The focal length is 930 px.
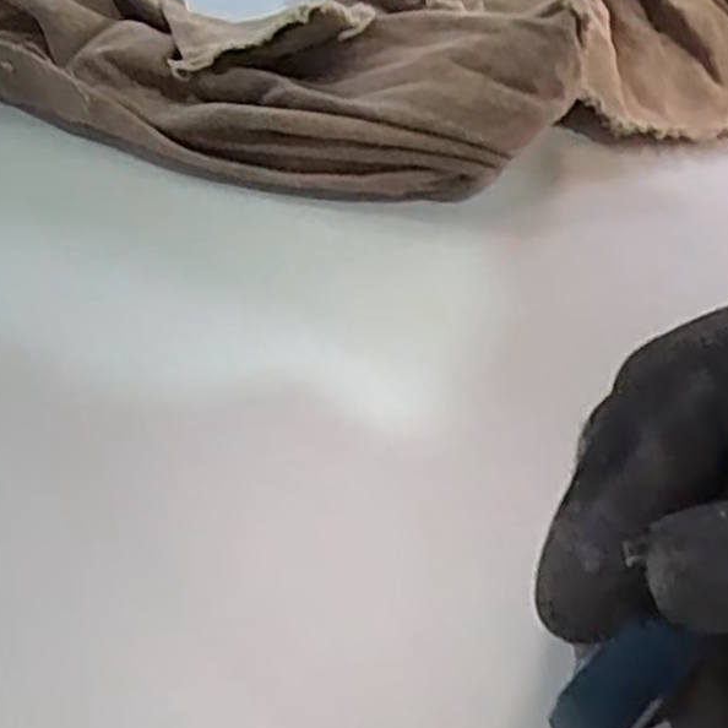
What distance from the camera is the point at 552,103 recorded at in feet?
0.925

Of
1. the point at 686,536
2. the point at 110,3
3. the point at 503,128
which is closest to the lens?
the point at 686,536

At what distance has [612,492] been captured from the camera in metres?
0.159

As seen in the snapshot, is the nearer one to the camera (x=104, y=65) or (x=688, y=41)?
(x=104, y=65)

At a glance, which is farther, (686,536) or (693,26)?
(693,26)

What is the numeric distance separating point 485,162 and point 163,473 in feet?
0.446

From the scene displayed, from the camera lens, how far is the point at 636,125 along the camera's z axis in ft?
1.037

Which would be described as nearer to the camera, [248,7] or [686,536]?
[686,536]

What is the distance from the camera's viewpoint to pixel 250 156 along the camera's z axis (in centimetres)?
28.4

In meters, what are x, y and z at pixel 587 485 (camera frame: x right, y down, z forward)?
(0.038, 0.021, 0.161)

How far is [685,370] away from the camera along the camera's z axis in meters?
0.160

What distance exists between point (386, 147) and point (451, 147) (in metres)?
0.019

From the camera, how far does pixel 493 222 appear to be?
0.943ft

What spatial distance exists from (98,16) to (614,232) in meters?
0.178

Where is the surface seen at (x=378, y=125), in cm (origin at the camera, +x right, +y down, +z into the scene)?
(0.4, -7.0, 27.3)

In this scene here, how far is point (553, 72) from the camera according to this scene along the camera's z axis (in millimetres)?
280

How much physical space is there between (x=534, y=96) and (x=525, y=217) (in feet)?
0.119

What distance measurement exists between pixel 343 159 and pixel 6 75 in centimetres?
11.1

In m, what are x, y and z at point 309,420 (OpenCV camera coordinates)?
(-0.013, 0.014, 0.226)

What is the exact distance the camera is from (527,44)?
0.913ft

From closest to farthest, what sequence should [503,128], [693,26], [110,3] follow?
[503,128] → [110,3] → [693,26]

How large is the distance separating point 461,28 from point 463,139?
0.039m

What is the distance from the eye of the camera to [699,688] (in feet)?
0.558
